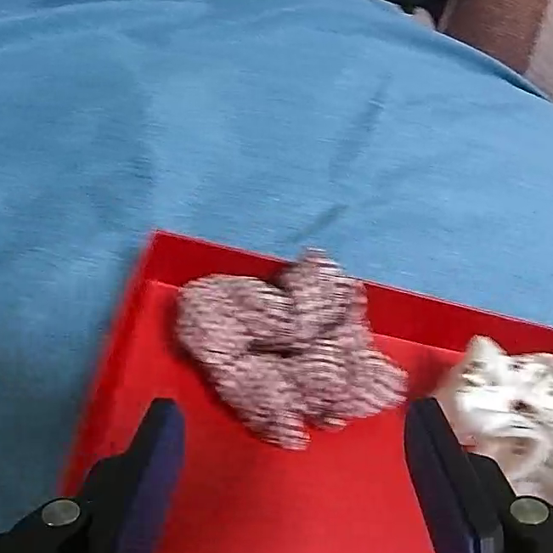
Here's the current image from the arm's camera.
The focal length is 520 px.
Relative to the camera, where is the red-checked scrunchie? Axes are x right, y down, z forward; units are millimetres.
=> -5, 28, 203
